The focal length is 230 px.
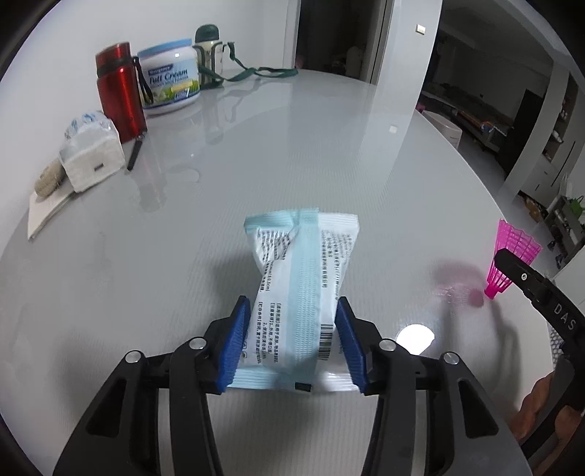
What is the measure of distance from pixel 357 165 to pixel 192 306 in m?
0.238

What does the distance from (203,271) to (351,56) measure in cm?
379.6

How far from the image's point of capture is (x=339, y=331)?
0.302 feet

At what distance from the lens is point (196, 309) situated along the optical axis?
137mm

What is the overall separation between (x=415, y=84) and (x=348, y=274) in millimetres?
2240

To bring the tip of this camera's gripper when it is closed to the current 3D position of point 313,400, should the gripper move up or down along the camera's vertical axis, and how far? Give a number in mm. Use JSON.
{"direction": "down", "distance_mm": 57}

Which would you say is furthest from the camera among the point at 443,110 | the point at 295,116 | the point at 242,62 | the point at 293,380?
the point at 443,110

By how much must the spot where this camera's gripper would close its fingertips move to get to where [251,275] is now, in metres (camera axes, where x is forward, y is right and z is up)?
(0.027, -0.030, 0.013)

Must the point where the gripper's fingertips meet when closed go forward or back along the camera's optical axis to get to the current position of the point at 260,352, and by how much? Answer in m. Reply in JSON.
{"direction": "back", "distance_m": 0.044}

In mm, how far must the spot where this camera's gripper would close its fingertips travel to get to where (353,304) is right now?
47

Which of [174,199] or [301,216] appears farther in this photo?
[174,199]

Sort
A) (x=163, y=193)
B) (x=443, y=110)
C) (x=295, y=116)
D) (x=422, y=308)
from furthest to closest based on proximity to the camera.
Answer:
(x=443, y=110) → (x=295, y=116) → (x=163, y=193) → (x=422, y=308)

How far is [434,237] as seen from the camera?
0.651 ft

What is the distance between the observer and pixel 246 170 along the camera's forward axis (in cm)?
23.4

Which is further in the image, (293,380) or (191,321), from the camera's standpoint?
(191,321)

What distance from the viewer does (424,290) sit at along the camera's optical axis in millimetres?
160

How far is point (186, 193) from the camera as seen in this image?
0.205 metres

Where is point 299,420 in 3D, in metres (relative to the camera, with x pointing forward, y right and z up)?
(0.101, 0.004, -0.101)

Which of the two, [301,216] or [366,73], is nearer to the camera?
[301,216]

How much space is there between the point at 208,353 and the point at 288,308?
4.0 centimetres

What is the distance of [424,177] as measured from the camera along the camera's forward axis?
0.878ft

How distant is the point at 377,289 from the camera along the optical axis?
0.519 feet

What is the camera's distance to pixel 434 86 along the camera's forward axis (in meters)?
4.201

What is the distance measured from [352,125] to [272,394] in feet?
1.312

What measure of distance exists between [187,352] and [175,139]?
0.321m

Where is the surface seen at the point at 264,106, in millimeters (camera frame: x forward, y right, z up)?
(372, -55, 267)

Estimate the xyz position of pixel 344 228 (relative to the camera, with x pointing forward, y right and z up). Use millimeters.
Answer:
(129, 30, 10)
